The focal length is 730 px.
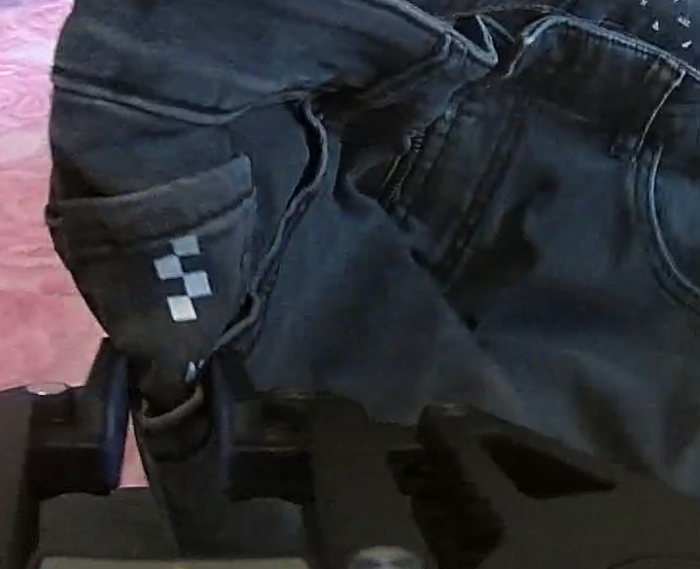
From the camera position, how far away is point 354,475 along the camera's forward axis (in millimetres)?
82

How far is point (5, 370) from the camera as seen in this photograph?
29.0 cm

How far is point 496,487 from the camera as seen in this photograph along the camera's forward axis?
0.258 ft

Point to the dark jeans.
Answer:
[529,183]

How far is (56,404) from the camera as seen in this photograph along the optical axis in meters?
0.100

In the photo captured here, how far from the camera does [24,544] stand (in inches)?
2.48
